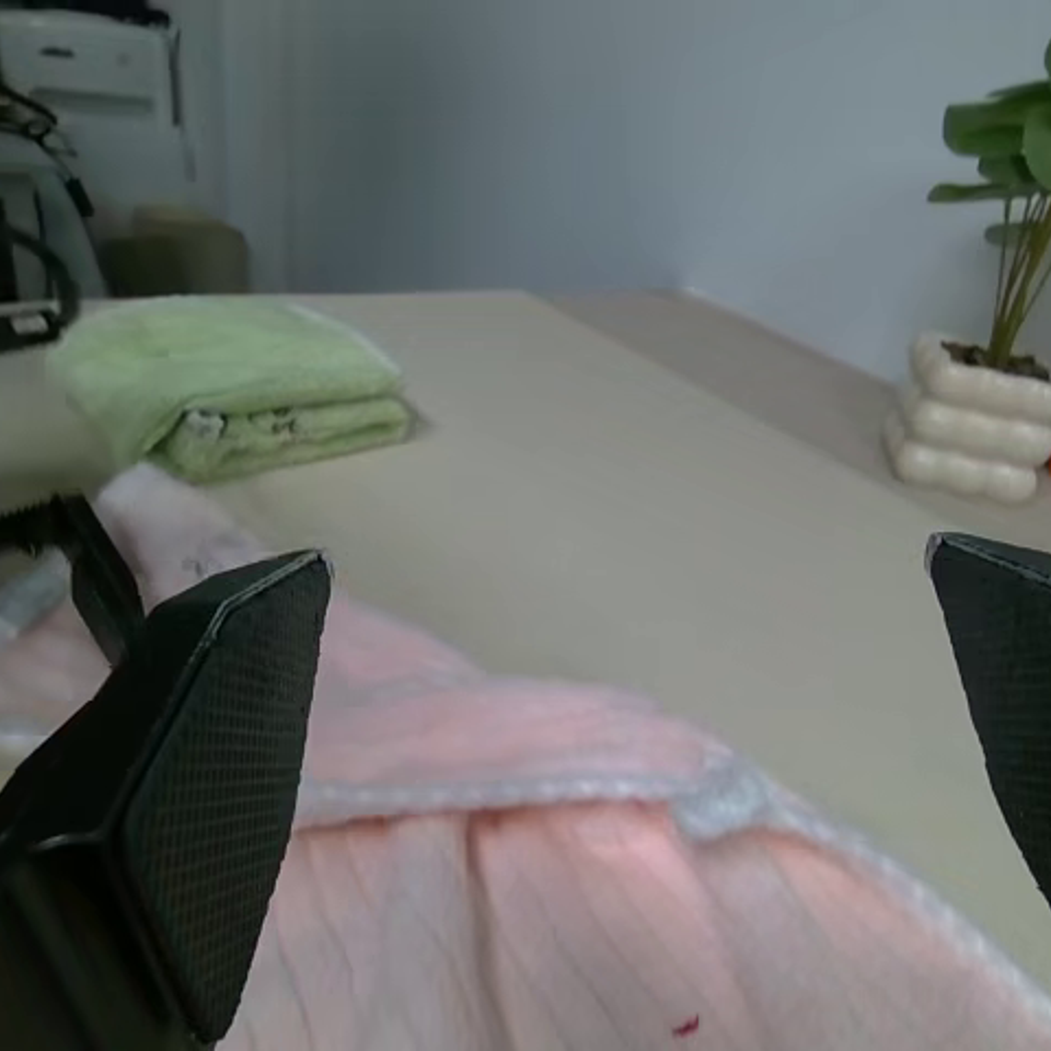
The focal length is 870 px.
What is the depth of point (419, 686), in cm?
28.6
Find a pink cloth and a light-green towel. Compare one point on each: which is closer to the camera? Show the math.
Pink cloth: at (530, 865), depth: about 24.6 cm
Light-green towel: at (215, 388), depth: about 41.6 cm
Compare the depths: 24.6 < 41.6
Closer: pink cloth
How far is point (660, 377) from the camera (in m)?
0.672
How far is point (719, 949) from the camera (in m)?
0.232
